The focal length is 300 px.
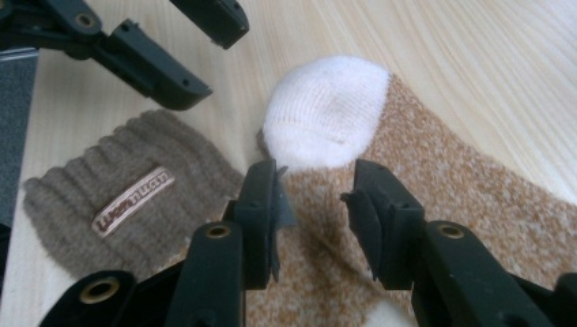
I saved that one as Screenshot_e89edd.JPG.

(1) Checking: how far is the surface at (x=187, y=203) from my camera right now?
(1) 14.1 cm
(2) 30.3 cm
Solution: (1)
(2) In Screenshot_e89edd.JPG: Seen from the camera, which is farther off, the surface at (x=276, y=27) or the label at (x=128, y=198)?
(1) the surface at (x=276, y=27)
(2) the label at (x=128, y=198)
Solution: (1)
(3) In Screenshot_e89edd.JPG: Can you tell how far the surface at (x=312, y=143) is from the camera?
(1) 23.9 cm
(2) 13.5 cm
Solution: (2)
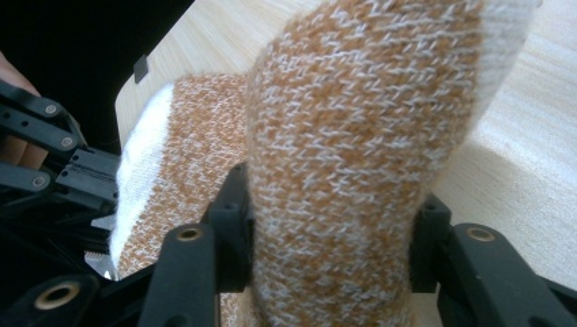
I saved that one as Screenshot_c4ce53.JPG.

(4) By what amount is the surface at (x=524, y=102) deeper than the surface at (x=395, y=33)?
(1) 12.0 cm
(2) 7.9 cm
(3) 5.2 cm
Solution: (3)
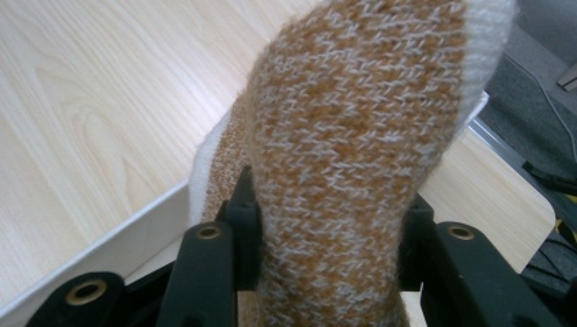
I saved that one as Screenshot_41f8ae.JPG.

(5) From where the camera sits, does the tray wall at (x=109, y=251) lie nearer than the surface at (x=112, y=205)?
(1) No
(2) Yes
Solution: (2)
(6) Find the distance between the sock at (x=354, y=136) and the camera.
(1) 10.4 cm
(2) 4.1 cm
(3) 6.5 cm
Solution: (3)
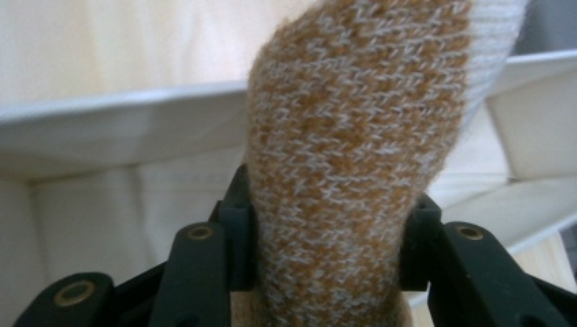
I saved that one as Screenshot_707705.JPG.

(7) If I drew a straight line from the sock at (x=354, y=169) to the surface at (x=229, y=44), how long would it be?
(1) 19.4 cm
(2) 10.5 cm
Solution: (1)
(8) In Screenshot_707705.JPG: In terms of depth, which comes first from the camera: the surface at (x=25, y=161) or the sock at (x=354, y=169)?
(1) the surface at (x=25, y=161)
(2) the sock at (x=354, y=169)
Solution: (2)
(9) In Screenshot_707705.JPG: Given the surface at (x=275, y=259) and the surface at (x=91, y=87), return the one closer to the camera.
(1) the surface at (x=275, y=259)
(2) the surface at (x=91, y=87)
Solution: (1)
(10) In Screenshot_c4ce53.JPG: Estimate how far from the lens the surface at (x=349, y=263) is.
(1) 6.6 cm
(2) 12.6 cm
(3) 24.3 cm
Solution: (1)
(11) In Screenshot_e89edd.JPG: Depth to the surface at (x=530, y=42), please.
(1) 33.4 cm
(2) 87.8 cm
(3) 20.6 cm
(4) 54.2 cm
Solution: (3)
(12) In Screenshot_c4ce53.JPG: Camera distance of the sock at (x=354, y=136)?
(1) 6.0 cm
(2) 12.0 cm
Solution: (1)
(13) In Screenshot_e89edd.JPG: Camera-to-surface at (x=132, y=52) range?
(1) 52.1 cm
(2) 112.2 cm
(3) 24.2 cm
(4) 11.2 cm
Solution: (4)
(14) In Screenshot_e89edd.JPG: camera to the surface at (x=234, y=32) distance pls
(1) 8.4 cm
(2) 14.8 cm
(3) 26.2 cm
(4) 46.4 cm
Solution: (2)
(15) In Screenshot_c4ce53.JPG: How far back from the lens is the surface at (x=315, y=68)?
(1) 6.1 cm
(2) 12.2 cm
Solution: (1)
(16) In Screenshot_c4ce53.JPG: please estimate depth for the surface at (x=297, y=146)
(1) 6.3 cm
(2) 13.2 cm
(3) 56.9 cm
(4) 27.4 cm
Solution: (1)
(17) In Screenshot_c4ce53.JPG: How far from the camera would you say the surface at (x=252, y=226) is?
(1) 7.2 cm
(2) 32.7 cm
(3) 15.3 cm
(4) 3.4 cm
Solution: (1)
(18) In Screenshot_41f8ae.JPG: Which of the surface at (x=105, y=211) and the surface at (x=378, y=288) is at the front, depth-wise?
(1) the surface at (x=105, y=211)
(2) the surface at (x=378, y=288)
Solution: (2)
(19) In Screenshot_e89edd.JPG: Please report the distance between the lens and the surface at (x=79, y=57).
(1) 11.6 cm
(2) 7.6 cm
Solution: (1)
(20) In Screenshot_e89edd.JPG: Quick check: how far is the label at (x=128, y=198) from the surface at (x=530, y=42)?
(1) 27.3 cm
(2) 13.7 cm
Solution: (1)
